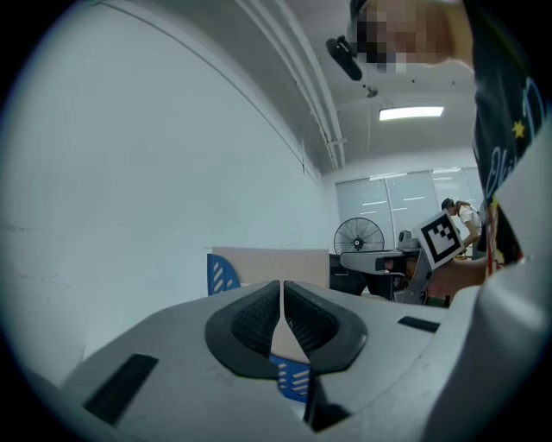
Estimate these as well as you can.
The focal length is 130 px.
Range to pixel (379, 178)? Around 237.0 cm
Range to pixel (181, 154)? Around 43.1 cm
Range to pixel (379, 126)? Around 219.3 cm
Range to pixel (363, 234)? Around 190.7 cm
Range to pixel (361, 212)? Around 252.2 cm
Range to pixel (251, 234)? Around 77.6 cm
